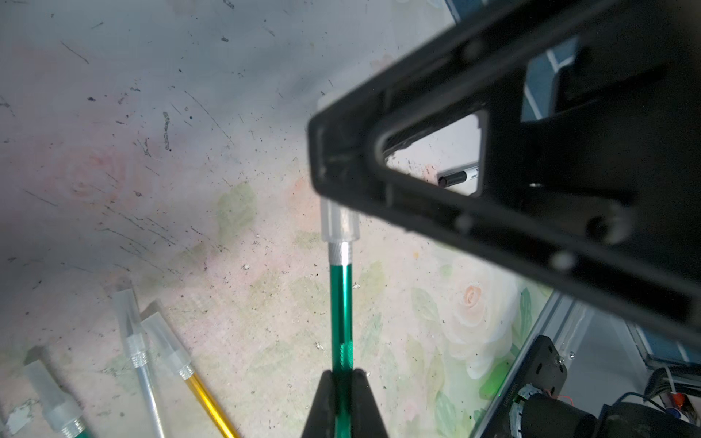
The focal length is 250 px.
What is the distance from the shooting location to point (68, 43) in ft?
0.53

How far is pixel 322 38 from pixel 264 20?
0.06m

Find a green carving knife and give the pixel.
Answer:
(340,303)

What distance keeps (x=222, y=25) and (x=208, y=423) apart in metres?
0.29

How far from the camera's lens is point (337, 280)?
0.08m

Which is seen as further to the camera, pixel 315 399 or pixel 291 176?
pixel 291 176

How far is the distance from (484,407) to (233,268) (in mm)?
315

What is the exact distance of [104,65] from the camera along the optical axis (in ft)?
0.55

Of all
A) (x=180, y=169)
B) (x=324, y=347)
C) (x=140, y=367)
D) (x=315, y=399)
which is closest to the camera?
(x=315, y=399)

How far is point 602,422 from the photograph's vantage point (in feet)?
0.80

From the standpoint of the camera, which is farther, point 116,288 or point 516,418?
point 516,418

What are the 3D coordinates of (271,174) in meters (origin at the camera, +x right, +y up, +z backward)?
(-0.061, 0.046, -0.207)

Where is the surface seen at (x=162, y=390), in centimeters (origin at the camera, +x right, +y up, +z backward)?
(-12.1, -9.8, -16.4)

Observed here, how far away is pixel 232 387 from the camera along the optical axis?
0.18 metres

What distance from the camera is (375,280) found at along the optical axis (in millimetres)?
240

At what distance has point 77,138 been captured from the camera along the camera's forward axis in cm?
15.8

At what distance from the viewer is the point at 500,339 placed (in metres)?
0.31

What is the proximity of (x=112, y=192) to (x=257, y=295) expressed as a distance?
4.56 inches
